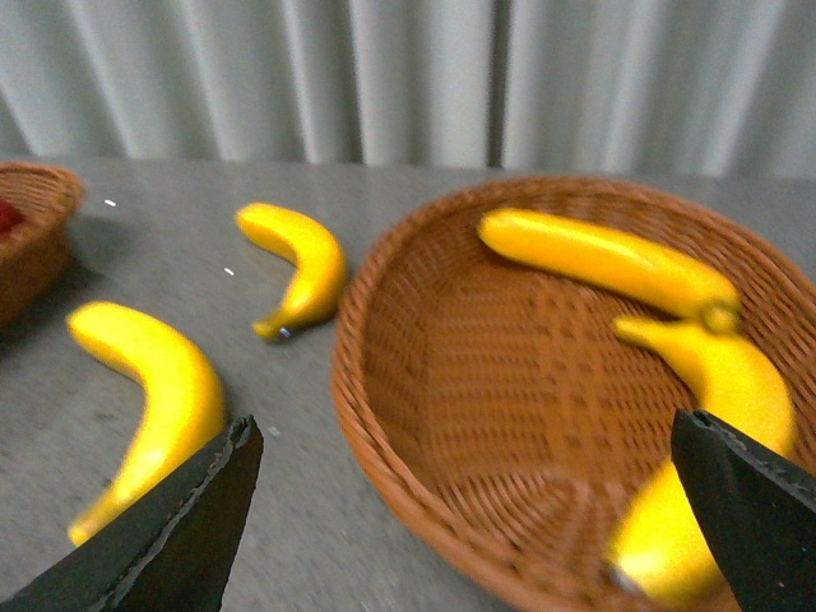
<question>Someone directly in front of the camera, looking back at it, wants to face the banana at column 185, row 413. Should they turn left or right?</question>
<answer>right</answer>
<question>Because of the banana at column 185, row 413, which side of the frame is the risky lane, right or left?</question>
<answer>left</answer>
